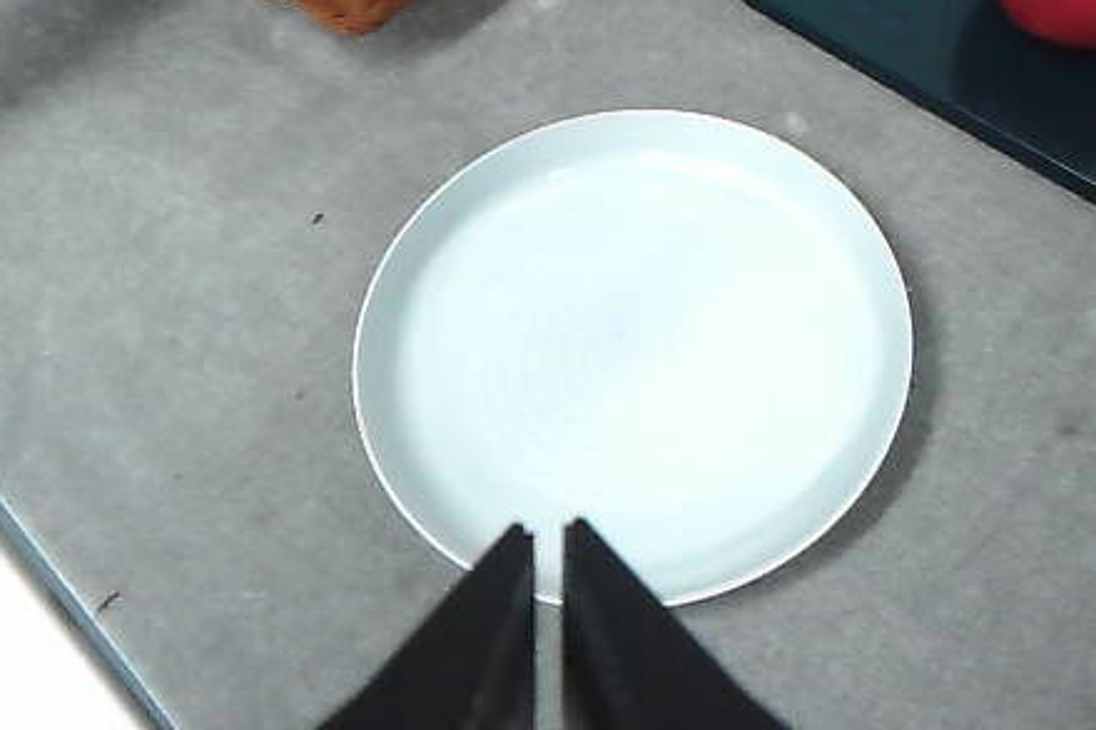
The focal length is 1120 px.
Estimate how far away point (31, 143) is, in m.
0.495
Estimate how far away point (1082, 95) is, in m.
0.402
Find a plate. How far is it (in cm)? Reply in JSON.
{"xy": [636, 327], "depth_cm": 39.0}
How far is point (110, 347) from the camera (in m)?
0.432
